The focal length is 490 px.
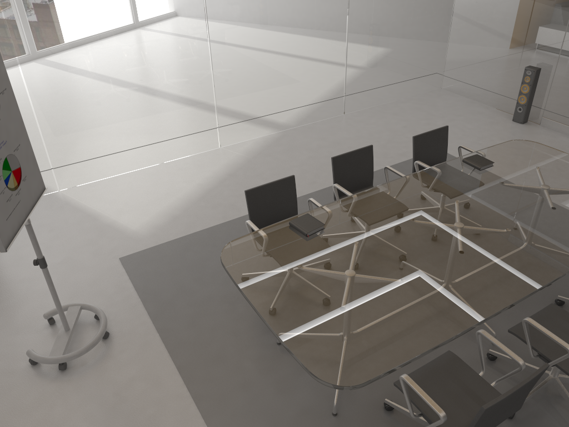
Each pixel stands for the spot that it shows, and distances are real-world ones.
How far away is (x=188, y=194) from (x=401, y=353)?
3.26 meters

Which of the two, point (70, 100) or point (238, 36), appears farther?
point (238, 36)

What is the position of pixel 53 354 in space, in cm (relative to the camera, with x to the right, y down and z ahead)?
(-151, 92, 321)

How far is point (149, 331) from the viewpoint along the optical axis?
3.50m

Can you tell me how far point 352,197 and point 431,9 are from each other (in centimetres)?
444

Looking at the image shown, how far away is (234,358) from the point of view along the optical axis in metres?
3.27

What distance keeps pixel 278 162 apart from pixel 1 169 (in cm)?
337

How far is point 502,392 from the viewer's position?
9.86 ft

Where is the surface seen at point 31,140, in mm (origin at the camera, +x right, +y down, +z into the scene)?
(-2487, -720, 4853)

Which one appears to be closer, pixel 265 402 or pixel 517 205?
pixel 265 402

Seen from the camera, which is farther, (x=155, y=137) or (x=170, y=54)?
(x=155, y=137)

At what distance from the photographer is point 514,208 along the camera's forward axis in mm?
3397

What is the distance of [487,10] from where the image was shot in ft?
21.3

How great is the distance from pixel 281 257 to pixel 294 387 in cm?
82

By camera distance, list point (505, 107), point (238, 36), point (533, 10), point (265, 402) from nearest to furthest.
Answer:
point (265, 402), point (238, 36), point (533, 10), point (505, 107)

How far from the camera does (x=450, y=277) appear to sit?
9.24 feet

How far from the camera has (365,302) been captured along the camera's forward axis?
2662 millimetres

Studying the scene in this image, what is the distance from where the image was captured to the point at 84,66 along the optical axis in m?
4.79

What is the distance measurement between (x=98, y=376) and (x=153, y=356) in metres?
0.35

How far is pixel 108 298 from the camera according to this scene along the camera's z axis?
381 cm

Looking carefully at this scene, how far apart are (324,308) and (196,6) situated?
3776mm

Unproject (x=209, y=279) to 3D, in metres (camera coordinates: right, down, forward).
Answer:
(-0.60, 0.53, 3.96)

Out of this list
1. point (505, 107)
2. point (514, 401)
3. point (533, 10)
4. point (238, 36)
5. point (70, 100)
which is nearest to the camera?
point (514, 401)
